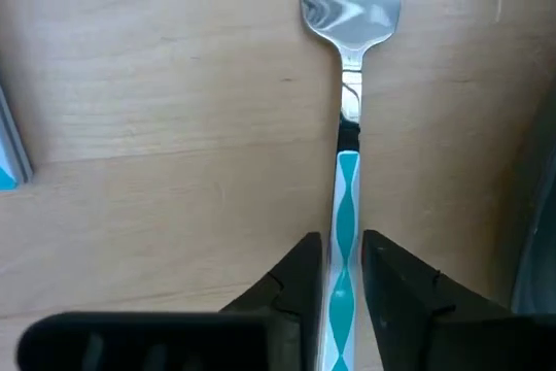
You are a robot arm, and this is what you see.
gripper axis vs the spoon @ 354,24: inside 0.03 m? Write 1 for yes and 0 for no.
0

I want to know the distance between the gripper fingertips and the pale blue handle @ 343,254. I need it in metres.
The pale blue handle @ 343,254 is located 0.006 m from the end effector's fingertips.

